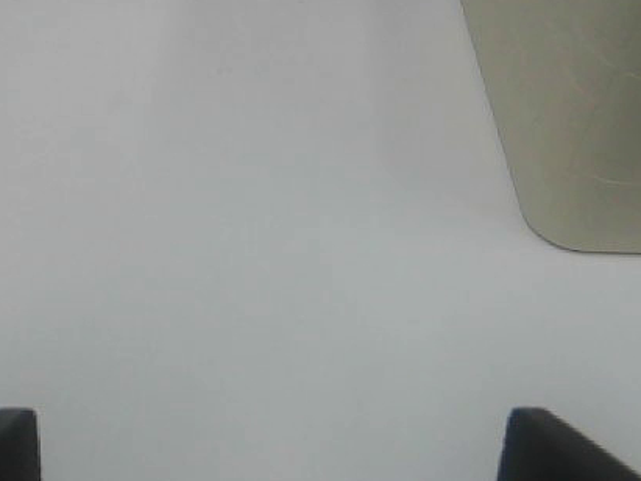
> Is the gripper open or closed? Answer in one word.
Open
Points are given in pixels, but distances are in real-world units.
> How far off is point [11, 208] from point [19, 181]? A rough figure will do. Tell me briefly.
roughly 2 cm
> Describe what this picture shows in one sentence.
A plain, pale grey surface with part of a greyish-beige object with a rounded corner at the upper right, and two dark gripper tips at the bottom corners.
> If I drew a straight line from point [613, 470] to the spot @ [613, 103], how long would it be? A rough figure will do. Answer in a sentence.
That's roughly 33 cm.
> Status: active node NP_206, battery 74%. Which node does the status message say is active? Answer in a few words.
NP_206
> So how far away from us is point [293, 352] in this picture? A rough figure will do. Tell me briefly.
Close to 41 cm.
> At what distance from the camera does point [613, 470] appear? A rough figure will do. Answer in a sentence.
That's 10 cm.
